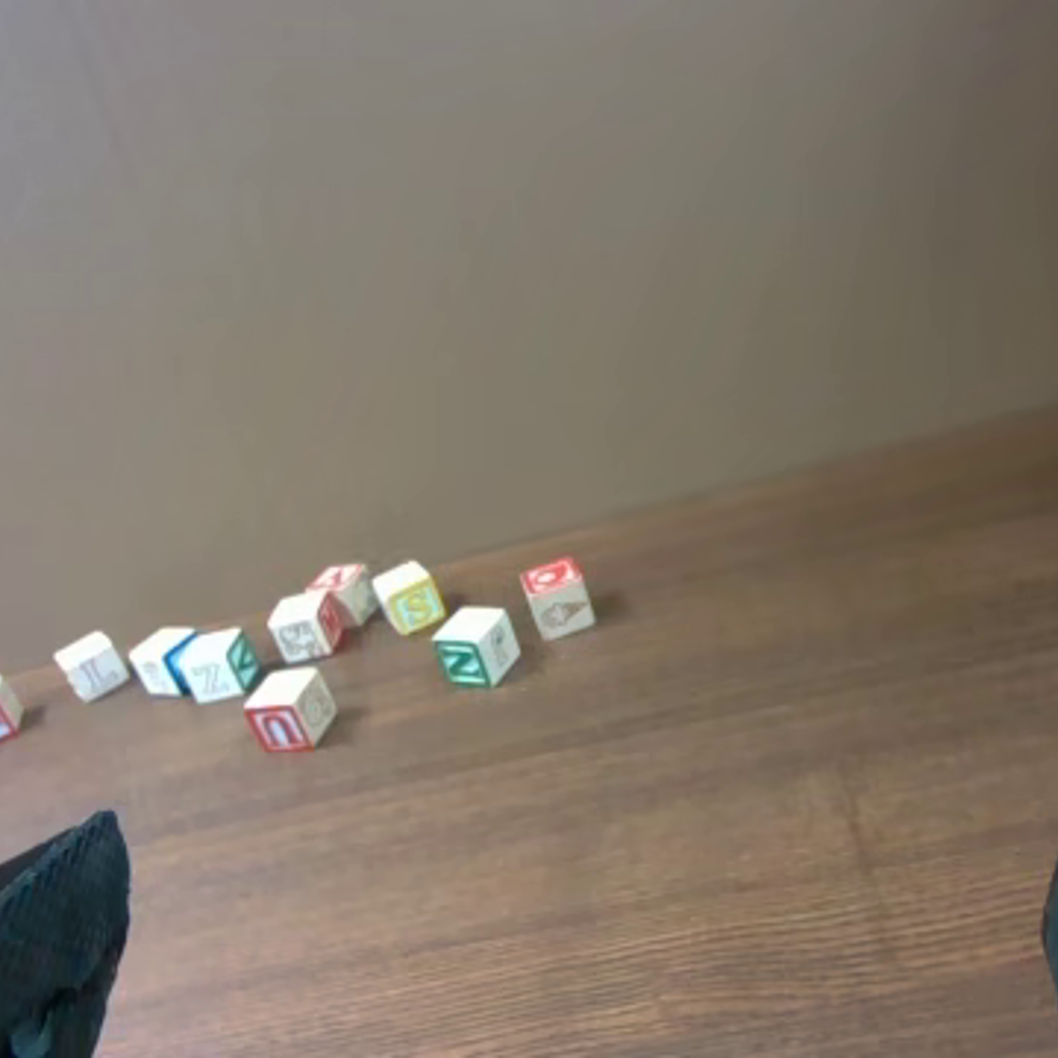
(1) What's the depth to the pale baseball-marked cube at (x=474, y=645) in cm? Roughly is fine. Number only.
Solution: 48
(2) Estimate the pale baseball-marked cube at (x=474, y=645)'s real width, not how big it looks in the image. Answer in cm. Roughly is fine. Number only.
Solution: 4
